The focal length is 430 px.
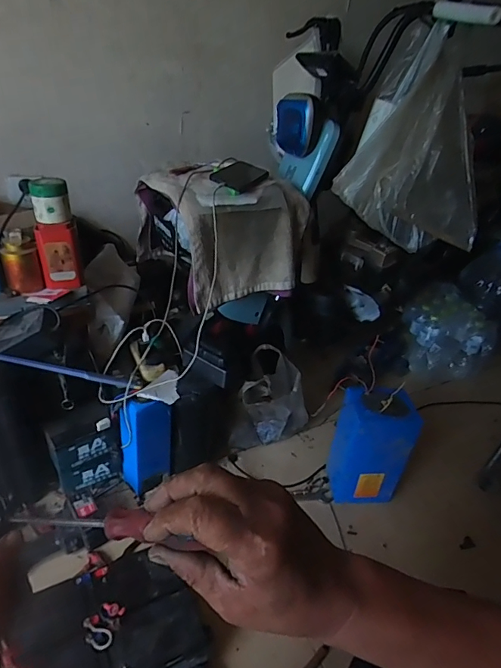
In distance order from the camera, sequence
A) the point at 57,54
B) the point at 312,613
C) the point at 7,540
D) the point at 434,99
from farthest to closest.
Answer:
the point at 57,54
the point at 434,99
the point at 7,540
the point at 312,613

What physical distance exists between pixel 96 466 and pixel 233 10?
1171mm

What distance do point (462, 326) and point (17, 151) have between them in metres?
1.427

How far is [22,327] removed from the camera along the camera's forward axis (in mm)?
874

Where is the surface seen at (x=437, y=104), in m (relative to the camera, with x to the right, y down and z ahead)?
(0.374, -0.457, 0.864)

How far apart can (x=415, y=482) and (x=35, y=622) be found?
0.908m

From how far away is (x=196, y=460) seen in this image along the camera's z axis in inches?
42.49

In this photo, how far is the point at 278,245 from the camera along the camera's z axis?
98.1cm

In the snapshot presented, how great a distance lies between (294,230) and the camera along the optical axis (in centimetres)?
98.6

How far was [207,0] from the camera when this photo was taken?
1062 mm

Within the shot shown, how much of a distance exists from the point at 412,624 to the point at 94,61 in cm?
128.1

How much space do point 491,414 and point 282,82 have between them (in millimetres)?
1156

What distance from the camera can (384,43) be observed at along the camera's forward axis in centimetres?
91.1

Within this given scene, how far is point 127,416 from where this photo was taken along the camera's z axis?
94.2 cm

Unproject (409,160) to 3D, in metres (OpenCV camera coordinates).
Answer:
(0.331, -0.361, 0.899)

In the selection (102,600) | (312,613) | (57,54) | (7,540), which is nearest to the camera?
(312,613)

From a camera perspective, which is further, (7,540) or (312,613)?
(7,540)

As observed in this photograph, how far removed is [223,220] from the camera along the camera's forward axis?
890mm

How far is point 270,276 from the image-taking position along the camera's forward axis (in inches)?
40.18

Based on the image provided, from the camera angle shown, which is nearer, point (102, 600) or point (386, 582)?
point (386, 582)

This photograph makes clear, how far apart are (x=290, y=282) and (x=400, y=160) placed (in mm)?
345

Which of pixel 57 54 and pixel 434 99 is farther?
pixel 57 54

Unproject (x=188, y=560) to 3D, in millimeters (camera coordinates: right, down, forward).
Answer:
(-44, 158, 302)
